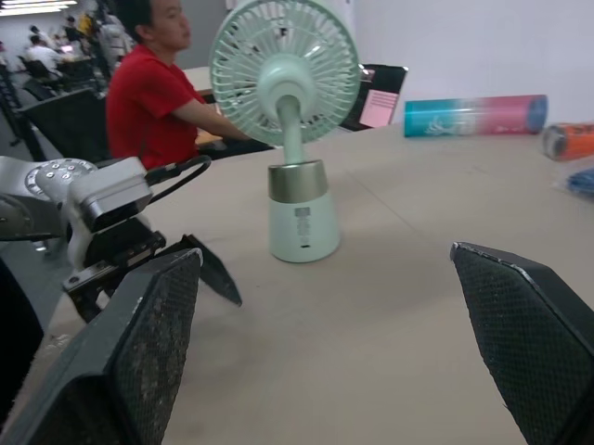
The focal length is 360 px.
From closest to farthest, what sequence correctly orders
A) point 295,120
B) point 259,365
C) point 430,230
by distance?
point 259,365 < point 295,120 < point 430,230

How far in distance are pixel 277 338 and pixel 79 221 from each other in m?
0.17

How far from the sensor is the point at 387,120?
98.5 centimetres

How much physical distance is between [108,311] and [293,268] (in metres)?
0.31

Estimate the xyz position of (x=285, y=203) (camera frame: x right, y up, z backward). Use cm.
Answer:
(-1.1, 2.1, -36.0)

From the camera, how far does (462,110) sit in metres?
0.63

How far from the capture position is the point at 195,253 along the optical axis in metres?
0.10

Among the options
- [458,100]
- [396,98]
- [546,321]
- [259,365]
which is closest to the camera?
[546,321]

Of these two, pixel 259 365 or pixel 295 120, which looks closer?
pixel 259 365

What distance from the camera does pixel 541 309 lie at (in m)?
0.07

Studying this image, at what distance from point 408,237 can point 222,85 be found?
0.24m

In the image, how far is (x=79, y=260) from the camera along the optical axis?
10.35 inches

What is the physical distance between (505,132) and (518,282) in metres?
0.66

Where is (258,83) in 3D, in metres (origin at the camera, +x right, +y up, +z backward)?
(-0.032, 0.119, -0.307)

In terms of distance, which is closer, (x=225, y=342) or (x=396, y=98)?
(x=225, y=342)

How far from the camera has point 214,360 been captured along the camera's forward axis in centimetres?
28.0

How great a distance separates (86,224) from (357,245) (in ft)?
0.84

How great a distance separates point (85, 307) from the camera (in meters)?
0.26

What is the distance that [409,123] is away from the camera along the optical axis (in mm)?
657

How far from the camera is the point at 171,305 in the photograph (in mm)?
78

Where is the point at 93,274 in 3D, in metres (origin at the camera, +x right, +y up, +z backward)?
(-0.145, -0.035, -0.259)

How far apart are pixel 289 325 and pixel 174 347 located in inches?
9.17

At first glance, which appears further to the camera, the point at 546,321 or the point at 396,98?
the point at 396,98
